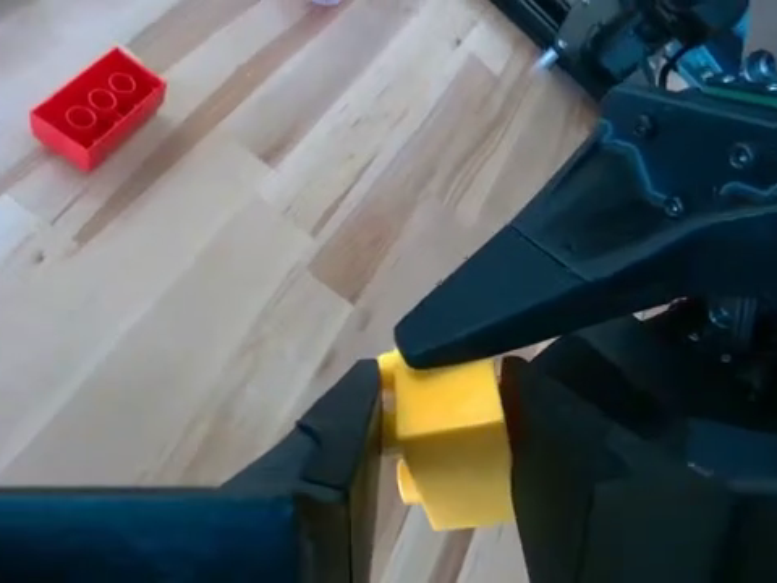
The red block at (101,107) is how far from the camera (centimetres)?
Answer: Close to 27.6 cm.
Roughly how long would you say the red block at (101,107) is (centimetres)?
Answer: 6.8 cm or so.
